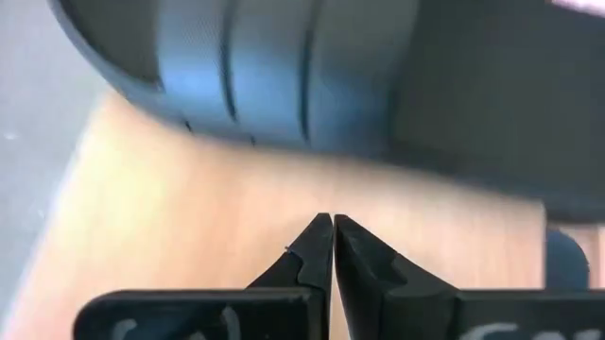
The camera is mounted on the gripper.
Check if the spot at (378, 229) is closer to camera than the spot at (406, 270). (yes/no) no
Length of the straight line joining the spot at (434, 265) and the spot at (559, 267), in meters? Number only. 0.193
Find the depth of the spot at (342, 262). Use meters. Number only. 0.087
